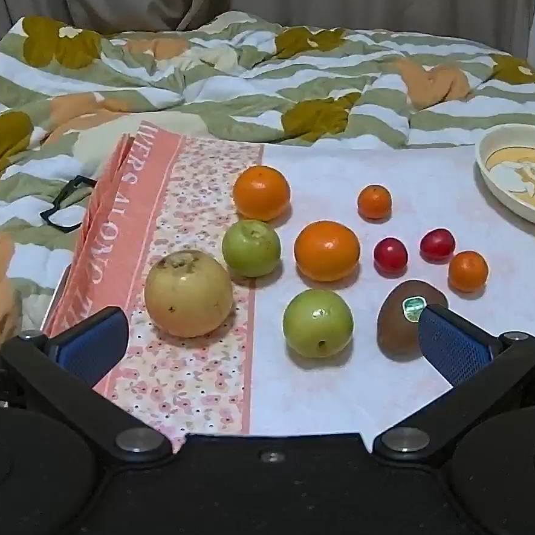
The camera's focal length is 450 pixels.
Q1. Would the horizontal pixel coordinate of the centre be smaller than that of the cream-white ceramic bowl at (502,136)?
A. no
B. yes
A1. B

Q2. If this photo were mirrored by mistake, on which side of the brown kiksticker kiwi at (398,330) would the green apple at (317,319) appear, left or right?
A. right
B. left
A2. A

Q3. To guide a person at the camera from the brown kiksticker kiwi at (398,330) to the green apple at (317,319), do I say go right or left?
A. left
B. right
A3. A

